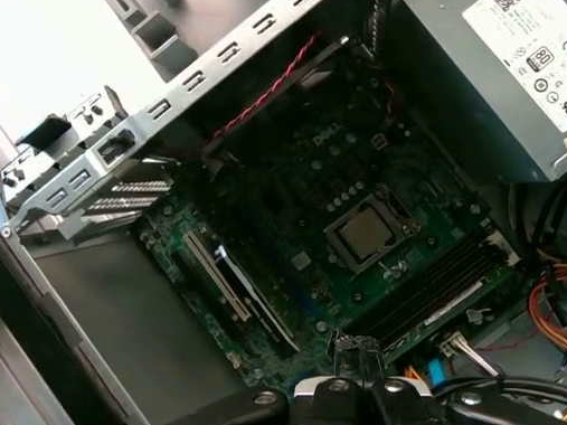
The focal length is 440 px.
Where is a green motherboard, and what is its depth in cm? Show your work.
Position in the image: (329, 218)
Edges: (205, 328), (440, 152)
Size in pixels = √((440 - 205)² + (328 - 152)²) = 294 px
Physical size ≈ 24.5 cm
Distance from the camera = focal length × physical size / size in pixels = 440 × 24.5 / 294 = 36.7 cm
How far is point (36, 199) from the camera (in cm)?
22.0
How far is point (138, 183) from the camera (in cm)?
30.8
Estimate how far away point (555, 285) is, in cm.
31.0
